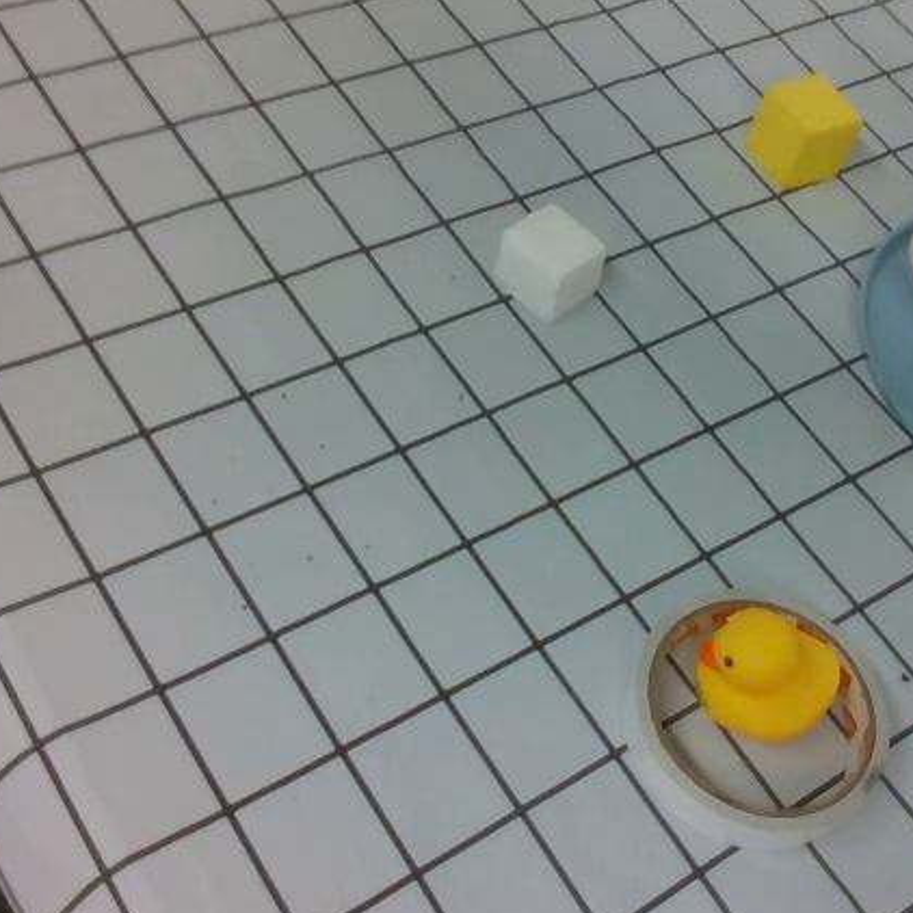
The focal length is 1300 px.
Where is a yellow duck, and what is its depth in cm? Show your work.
Location: (766, 676)
Endpoints: (706, 643), (823, 713)
Size in pixels = sqrt((823 - 706)**2 + (713 - 643)**2) = 136 px
Actual size ~ 4.8 cm
Distance from the camera = focal length * actual size / size in pixels = 1300 * 4.8 / 136 = 45.9 cm
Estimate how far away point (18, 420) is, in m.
0.481
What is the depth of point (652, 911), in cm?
42.6
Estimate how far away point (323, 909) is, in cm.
40.5
